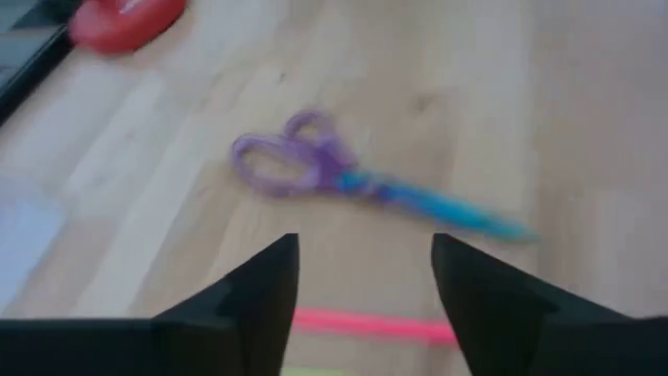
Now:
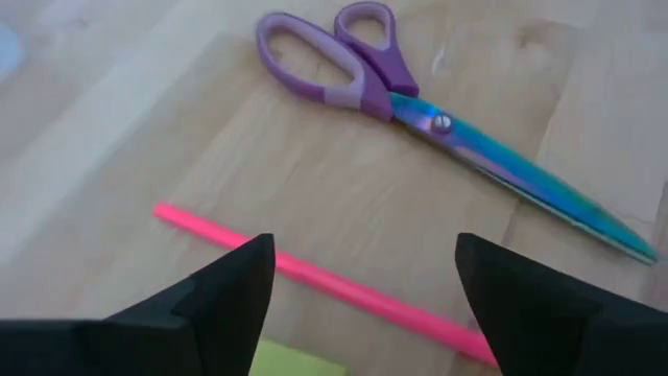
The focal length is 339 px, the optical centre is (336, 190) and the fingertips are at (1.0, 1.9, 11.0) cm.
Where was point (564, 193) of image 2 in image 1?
[469, 211]
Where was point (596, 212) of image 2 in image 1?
[491, 217]
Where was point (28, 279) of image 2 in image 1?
out of view
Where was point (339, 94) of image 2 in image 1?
[303, 184]
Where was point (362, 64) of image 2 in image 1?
[315, 156]
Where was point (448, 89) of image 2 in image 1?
[378, 156]
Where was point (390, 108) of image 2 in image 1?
[343, 181]
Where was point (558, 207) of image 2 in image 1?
[466, 221]
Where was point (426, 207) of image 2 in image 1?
[382, 247]
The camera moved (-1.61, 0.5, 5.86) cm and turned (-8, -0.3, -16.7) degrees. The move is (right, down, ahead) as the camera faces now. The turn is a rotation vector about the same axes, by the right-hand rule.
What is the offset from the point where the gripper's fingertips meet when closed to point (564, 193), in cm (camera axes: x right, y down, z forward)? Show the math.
Same point in image 1: (469, 211)
Lens distortion: small
With the camera's turn undone = (469, 211) rotated by (8, 0.3, 16.7) degrees = (465, 202)
Shift in x = 465 - 564 = -99 px
Pixels from centre = 465 - 336 = 129 px
Depth = (focal length × move right - pixels from centre × move ahead) / shift = (339 × (-1.61) - 129 × 5.86) / (-99) = (-545.79 - 755.94) / (-99) = -1301.73 / (-99) = 13.1 cm
Right of the camera = (x - centre x) × depth / focal length = (564 - 336) × 13.1 / 339 = 8.8 cm
Down from the camera = (y - centre y) × depth / focal length = (193 - 190) × 13.1 / 339 = 0.1 cm
From the fingertips = (right, down, depth) - fingertips = (8.8, 0.1, 13.1) - (1.0, 1.9, 11.0) = (7.8, -1.8, 2.1) cm
Between the fingers? no
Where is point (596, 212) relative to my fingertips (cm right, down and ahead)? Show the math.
Same point in image 1: (491, 217)
Lens distortion: small
With the camera's turn undone = (491, 217) rotated by (8, 0.3, 16.7) degrees = (484, 214)
Shift in x = 484 - 596 = -112 px
Pixels from centre = 484 - 336 = 148 px
Depth = (focal length × move right - pixels from centre × move ahead) / shift = (339 × (-1.61) - 148 × 5.86) / (-112) = (-545.79 - 867.28) / (-112) = -1413.07 / (-112) = 12.6 cm
Right of the camera = (x - centre x) × depth / focal length = (596 - 336) × 12.6 / 339 = 9.7 cm
Down from the camera = (y - centre y) × depth / focal length = (212 - 190) × 12.6 / 339 = 0.8 cm
From the fingertips = (right, down, depth) - fingertips = (9.7, 0.8, 12.6) - (1.0, 1.9, 11.0) = (8.7, -1.1, 1.6) cm
Between the fingers? no
